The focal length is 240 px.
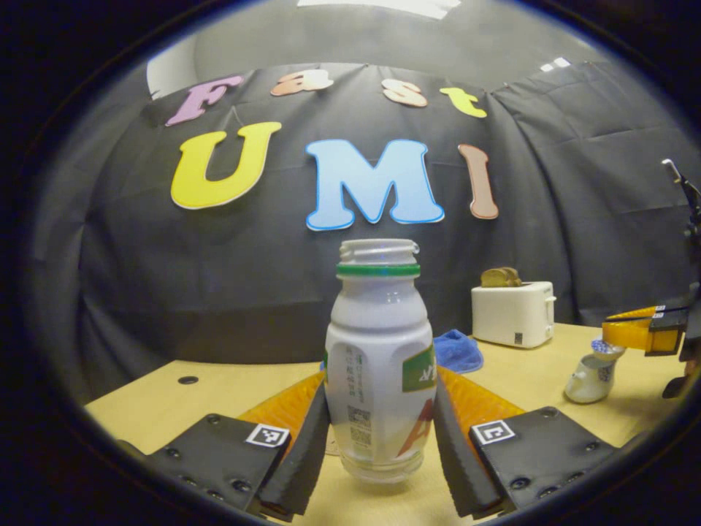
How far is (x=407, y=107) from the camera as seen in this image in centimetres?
59.7

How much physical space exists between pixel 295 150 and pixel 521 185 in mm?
797

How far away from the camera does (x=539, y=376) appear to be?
23.8 centimetres

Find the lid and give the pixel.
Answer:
(604, 347)

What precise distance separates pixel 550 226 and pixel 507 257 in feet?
0.890

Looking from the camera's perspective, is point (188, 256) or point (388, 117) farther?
point (388, 117)

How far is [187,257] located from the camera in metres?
0.476

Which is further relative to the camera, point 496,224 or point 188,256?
point 496,224

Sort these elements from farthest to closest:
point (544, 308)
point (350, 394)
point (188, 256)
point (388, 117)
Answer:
point (388, 117) → point (188, 256) → point (544, 308) → point (350, 394)

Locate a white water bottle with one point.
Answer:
(377,350)

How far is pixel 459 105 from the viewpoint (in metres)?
0.639

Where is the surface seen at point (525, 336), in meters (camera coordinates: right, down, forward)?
(0.364, 0.177, 0.359)

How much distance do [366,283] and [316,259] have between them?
438mm

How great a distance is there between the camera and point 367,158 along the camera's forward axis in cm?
55.7

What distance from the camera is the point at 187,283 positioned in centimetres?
47.2

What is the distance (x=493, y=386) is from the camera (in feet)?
0.868

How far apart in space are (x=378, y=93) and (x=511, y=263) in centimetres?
79.6

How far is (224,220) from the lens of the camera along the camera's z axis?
19.54 inches

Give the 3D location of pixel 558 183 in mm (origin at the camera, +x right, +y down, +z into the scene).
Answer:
(789, -358, 560)
